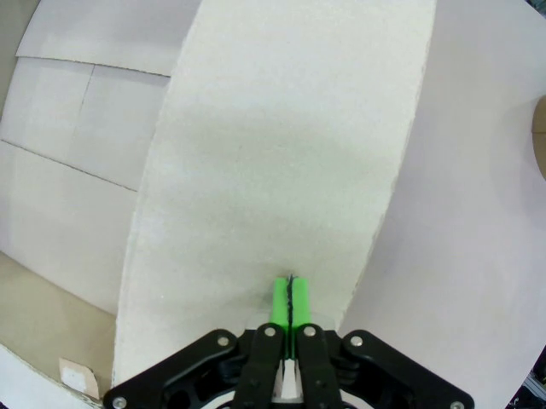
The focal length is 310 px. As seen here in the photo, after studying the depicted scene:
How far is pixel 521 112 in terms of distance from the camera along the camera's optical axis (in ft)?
0.72

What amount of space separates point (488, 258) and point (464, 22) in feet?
0.76

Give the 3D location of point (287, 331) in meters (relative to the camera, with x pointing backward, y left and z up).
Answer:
(-0.115, -0.006, -0.048)

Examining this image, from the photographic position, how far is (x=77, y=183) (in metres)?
0.24

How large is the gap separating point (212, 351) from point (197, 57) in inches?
4.89

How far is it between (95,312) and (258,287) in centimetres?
20.4

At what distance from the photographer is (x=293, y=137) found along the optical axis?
127 millimetres

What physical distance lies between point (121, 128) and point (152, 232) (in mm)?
142

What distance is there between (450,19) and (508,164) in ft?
0.49

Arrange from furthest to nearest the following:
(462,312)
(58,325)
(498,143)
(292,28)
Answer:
1. (462,312)
2. (498,143)
3. (58,325)
4. (292,28)

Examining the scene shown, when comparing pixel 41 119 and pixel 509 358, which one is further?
pixel 509 358

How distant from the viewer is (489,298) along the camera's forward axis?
0.813 feet

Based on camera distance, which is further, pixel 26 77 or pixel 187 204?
pixel 26 77

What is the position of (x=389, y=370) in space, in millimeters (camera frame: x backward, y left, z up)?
(-86, -38, -52)

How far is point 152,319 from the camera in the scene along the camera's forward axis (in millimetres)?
143

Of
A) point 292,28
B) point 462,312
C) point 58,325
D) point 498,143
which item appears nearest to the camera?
point 292,28

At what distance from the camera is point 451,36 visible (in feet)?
0.70

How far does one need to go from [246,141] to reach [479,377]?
0.36m

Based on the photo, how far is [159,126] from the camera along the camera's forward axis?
5.19 inches

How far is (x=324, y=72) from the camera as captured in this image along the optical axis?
122 mm

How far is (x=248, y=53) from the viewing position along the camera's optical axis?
123 mm

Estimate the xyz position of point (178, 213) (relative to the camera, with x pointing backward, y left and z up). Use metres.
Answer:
(-0.135, 0.043, -0.001)

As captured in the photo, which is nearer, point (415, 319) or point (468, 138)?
point (468, 138)
